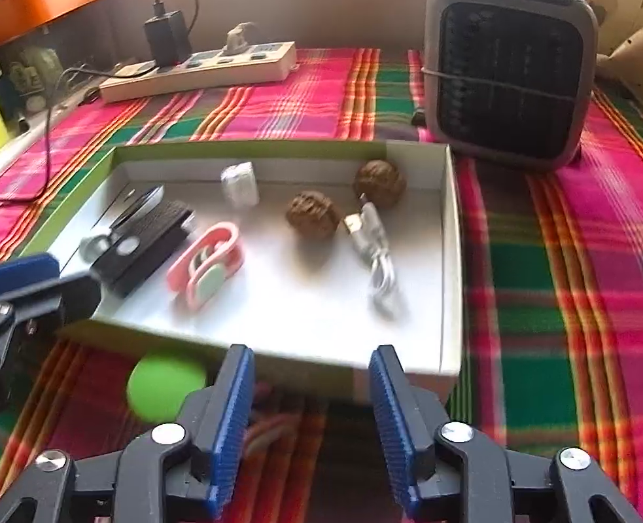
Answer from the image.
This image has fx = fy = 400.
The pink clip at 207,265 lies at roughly 19.5 centimetres from the camera.
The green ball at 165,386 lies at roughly 13.8 centimetres from the camera.
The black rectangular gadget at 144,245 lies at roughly 20.3 centimetres from the camera.
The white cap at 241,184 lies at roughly 23.2 centimetres from the camera.
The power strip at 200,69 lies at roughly 40.4 centimetres from the camera.
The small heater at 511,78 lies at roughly 21.3 centimetres from the camera.
